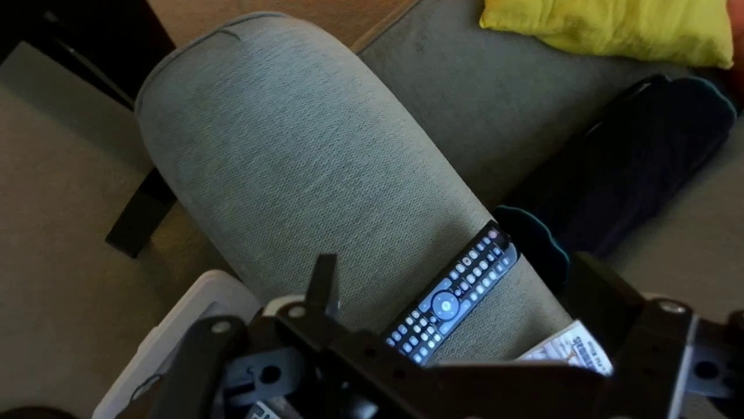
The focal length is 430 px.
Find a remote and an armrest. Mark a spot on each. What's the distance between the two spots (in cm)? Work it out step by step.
Remote: at (446, 305), depth ≈ 39.9 cm
Armrest: at (307, 157), depth ≈ 42.7 cm
Offset across the image ≈ 19.5 cm
Depth offset = 42.7 - 39.9 = 2.8 cm
Straight-line distance = √(offset across the image² + depth offset²) = √(19.5² + 2.8²) = 19.7 cm
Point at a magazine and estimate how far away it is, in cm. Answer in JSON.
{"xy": [572, 348], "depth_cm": 42.5}
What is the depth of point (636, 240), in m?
0.621
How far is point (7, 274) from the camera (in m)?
0.971
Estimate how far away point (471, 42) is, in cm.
74.1
